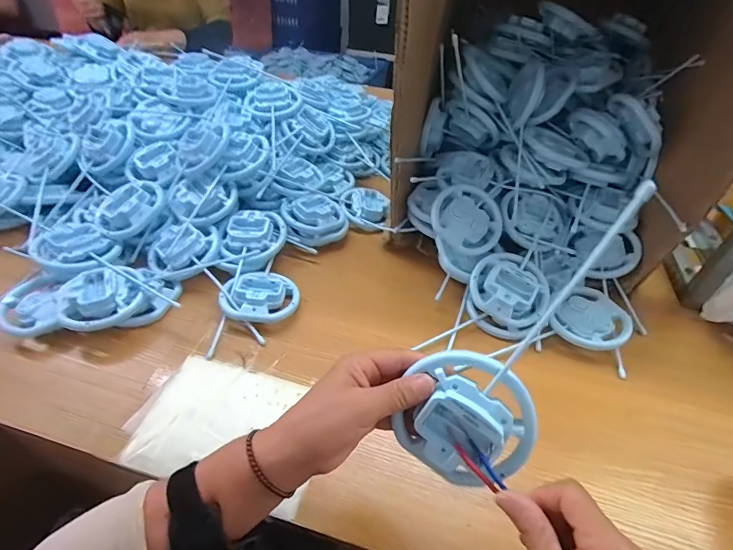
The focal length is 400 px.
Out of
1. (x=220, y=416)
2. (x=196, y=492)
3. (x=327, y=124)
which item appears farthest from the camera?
(x=327, y=124)

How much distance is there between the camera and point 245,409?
17.82 inches

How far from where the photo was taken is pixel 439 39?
0.570 meters

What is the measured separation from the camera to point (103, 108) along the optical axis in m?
0.778

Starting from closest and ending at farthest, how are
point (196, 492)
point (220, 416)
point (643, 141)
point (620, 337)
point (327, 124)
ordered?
point (196, 492), point (220, 416), point (620, 337), point (643, 141), point (327, 124)

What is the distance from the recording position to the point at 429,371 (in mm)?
299

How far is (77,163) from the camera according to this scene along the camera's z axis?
2.356ft

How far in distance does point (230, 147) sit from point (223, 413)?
1.362 feet

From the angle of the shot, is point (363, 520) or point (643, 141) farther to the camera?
point (643, 141)

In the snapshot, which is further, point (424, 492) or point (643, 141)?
point (643, 141)

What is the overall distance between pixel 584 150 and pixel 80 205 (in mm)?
852

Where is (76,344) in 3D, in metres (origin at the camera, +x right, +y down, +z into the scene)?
(-0.387, 0.092, 0.531)

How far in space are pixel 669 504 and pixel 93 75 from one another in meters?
1.220

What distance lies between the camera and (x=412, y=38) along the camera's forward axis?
18.22 inches

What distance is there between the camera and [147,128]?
72.6 cm

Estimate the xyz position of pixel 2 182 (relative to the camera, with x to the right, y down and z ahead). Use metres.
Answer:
(-0.616, -0.156, 0.675)

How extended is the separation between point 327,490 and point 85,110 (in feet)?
2.772

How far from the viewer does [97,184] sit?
0.704m

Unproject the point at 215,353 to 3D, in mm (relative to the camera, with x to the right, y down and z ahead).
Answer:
(-192, 100, 507)

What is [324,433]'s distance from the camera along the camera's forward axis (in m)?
0.267

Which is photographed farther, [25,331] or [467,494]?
[25,331]

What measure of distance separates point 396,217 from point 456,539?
421 mm

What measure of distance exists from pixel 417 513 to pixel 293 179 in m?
0.529
